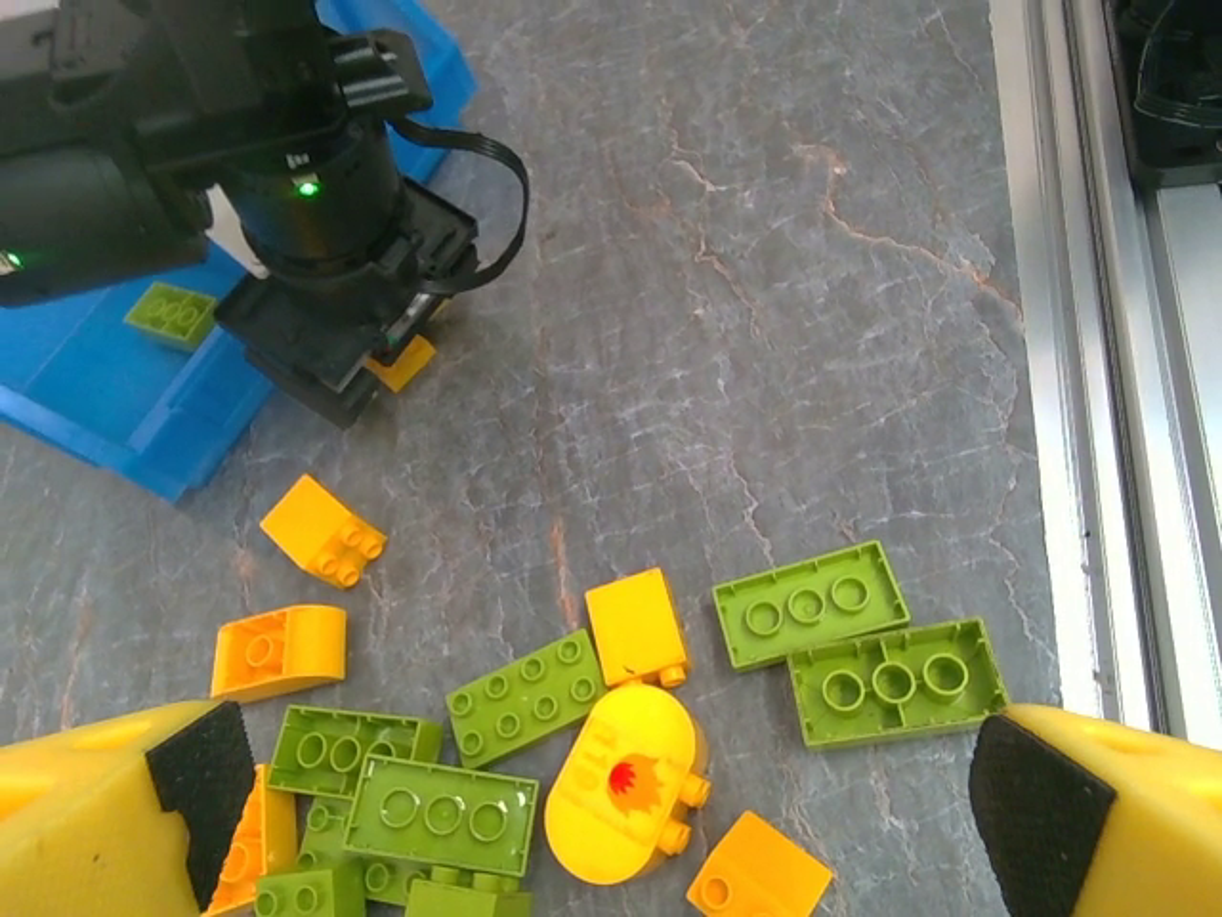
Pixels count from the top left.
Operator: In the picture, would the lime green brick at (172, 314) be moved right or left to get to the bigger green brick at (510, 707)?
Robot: Right.
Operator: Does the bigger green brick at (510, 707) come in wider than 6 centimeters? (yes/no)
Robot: No.
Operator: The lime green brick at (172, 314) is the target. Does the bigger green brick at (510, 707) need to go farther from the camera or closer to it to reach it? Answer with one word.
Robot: Farther.
